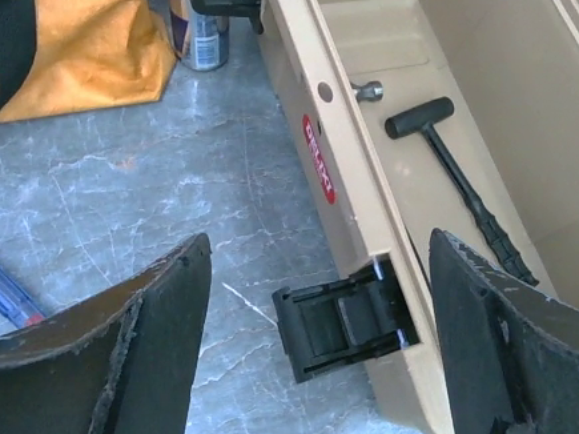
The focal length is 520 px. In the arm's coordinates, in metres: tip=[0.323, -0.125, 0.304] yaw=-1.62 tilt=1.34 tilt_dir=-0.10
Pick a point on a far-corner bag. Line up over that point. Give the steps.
Far-corner bag: at (24, 19)
Where the gripper would land: (240, 371)
Error right in the picture: about -0.176 m
Error up in the picture: about 0.217 m
Picture right, in the arm's axes = (cos(yaw), sin(yaw)) = (cos(-1.62), sin(-1.62)) = (-0.049, -0.999)
Picture up, in the arm's axes = (-sin(yaw), cos(yaw)) = (0.999, -0.049)
Move = error right * picture right + error up * picture up = -0.176 * (-0.049, -0.999) + 0.217 * (0.999, -0.049) = (0.225, 0.165) m
Goal = tip + move = (0.323, -0.125) + (0.225, 0.165) = (0.548, 0.040) m
Length of the move = sqrt(0.225^2 + 0.165^2) = 0.279 m
Lined up before moving (within 0.02 m)? 0.279 >= 0.02, so no
